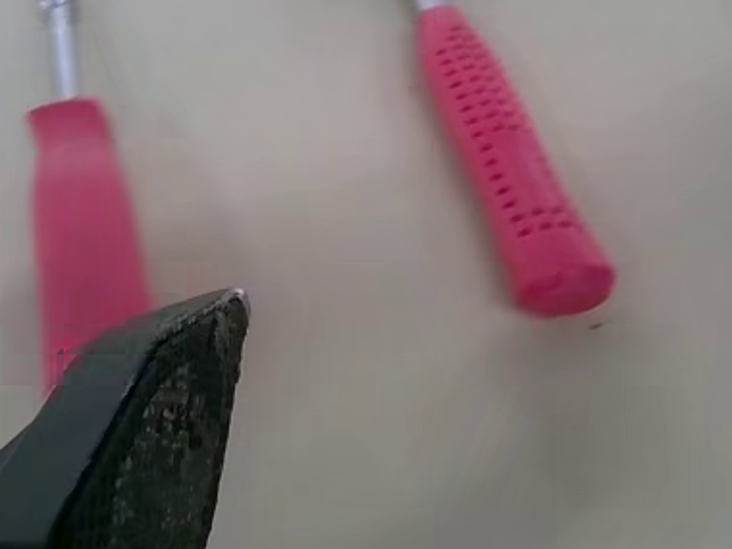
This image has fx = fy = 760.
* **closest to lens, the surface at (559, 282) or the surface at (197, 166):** The surface at (559, 282).
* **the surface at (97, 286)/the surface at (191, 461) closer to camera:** The surface at (191, 461).
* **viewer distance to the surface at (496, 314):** 151mm.
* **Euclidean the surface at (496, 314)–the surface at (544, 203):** 26mm.
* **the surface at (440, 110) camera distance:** 187mm.
